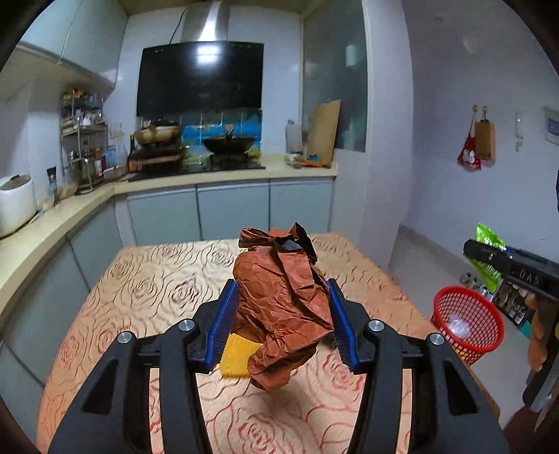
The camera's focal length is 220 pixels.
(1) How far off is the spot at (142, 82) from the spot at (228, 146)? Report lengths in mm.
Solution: 802 millimeters.
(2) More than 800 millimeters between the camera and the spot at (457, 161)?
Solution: Yes.
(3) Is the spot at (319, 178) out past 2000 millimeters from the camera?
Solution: No.
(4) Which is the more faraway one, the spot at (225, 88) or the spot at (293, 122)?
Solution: The spot at (293, 122).
